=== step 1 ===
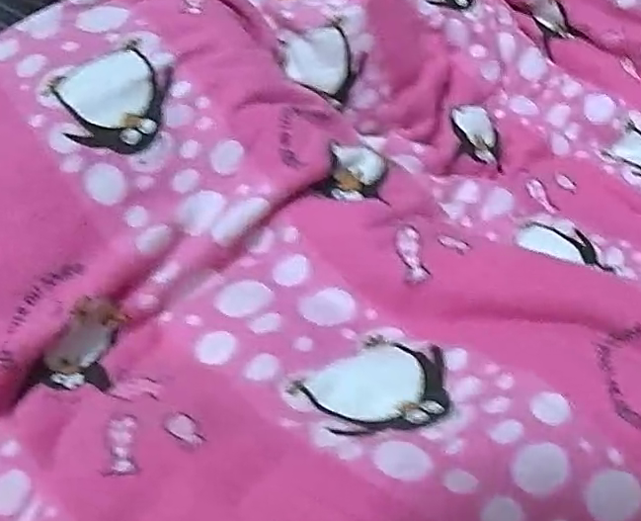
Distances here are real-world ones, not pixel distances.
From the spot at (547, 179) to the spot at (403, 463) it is 21.0 cm.
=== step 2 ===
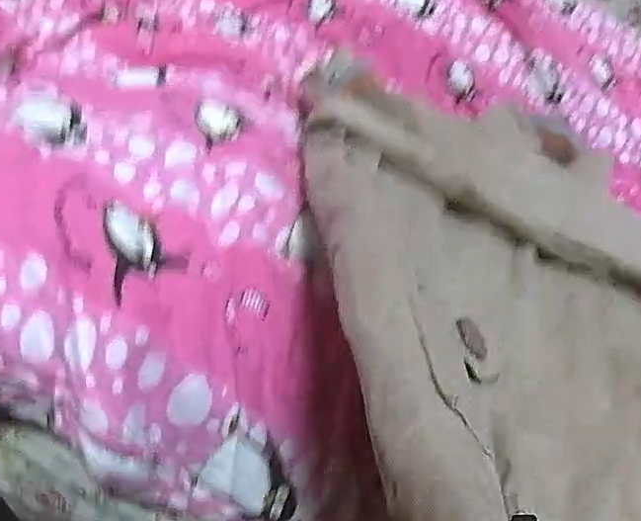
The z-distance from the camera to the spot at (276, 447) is 26.5 cm.
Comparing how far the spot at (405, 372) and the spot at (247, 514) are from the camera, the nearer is the spot at (405, 372).
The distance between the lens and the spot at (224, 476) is 26.2 cm.
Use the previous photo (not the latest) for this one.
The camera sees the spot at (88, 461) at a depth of 16.7 cm.
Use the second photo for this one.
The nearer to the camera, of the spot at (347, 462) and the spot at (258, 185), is the spot at (347, 462).
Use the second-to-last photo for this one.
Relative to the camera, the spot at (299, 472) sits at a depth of 16.9 cm.
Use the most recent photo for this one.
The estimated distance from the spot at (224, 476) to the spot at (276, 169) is 17.1 cm.
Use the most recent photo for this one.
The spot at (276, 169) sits 34.9 cm from the camera.
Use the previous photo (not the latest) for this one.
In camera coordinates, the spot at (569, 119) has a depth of 34.9 cm.
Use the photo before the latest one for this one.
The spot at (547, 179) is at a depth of 32.0 cm.
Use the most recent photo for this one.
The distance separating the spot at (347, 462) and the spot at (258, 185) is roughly 15.4 cm.
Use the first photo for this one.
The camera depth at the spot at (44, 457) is 17.1 cm.
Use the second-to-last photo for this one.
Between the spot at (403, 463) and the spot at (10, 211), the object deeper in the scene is the spot at (10, 211).
